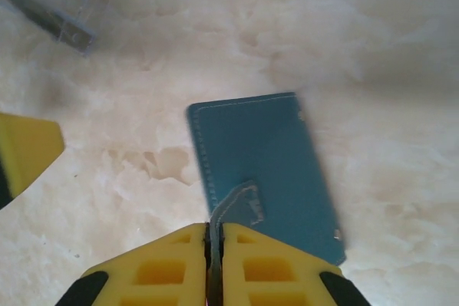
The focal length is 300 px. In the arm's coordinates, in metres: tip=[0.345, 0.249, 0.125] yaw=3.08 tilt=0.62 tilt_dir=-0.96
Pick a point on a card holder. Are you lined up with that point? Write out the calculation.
Card holder: pixel (264, 160)
Where the gripper would land if lowered vertically: (261, 202)
Error right in the image ≈ 0.000 m
Error up in the image ≈ 0.019 m
Image right, in the arm's axes = (cos(yaw), sin(yaw)) = (cos(3.08), sin(3.08)) = (-0.998, 0.062)
Image up, in the arm's axes = (-sin(yaw), cos(yaw)) = (-0.062, -0.998)
Move = error right × image right + error up × image up = 0.000 × (-0.998, 0.062) + 0.019 × (-0.062, -0.998) = (-0.001, -0.019) m
Target = tip + move = (0.345, 0.249) + (-0.001, -0.019) = (0.344, 0.230) m
Distance to move = √((-0.001)² + (-0.019)²) = 0.019 m
Lined up (within 0.02 m)? 0.019 < 0.02, so yes
